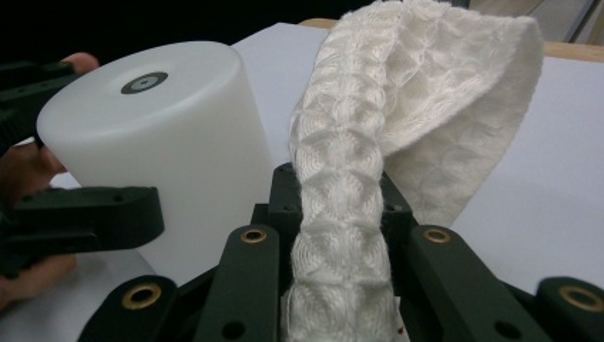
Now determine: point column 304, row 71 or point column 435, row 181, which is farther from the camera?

point column 304, row 71

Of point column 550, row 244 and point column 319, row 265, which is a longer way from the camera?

point column 550, row 244

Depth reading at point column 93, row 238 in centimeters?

approx. 11.4 cm

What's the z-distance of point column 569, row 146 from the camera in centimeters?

approx. 22.4 cm

